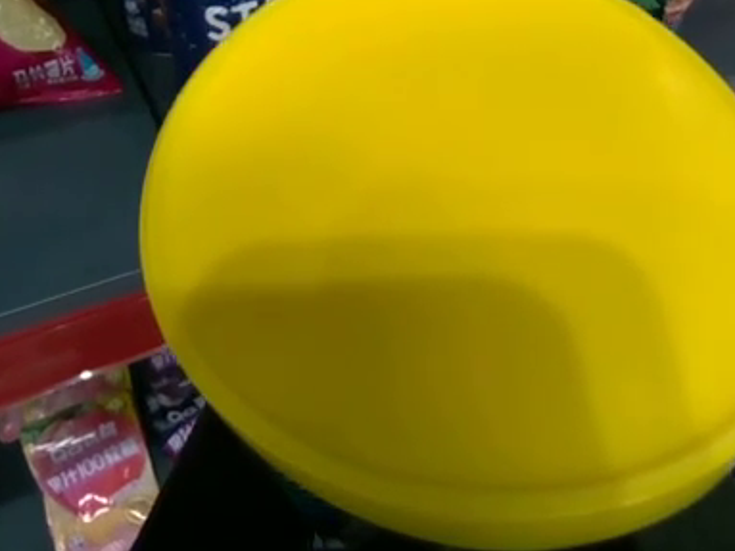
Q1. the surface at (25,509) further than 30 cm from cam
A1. Yes

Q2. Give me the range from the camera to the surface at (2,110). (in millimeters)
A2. About 408 mm

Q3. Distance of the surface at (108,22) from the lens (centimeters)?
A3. About 46.4 cm

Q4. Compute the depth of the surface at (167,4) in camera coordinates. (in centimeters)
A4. About 28.8 cm

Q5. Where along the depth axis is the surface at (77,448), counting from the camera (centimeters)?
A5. About 65.0 cm

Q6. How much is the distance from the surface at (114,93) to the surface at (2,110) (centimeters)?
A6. About 6.9 cm

